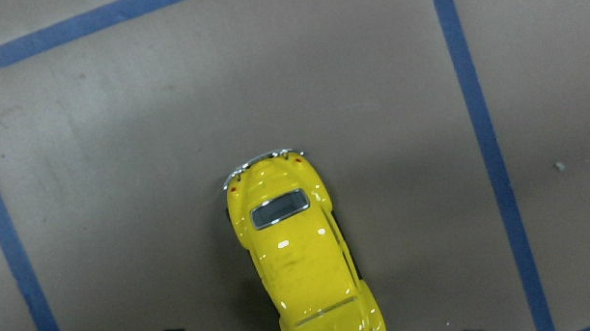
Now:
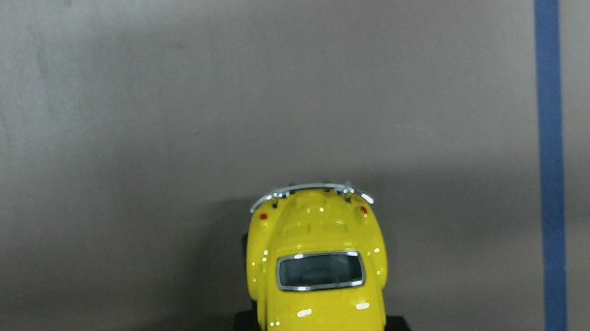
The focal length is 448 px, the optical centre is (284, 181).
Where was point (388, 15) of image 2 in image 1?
[349, 62]
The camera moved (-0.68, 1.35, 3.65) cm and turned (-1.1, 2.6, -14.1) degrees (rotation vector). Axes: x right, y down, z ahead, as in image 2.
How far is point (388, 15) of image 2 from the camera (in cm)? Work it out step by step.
Same point in image 1: (349, 62)
Lens distortion: small
Without the rotation = (349, 62) rotated by (1.1, -2.6, 14.1) degrees = (357, 71)
Shift in y = 71 - 15 = 56 px
Pixels from centre = 71 - 181 = -110 px
Depth = (focal length × move down - pixels from centre × move ahead) / shift = (448 × 1.35 - (-110) × 3.65) / 56 = (604.8 - (-401.5)) / 56 = 1006.3 / 56 = 18.0 cm
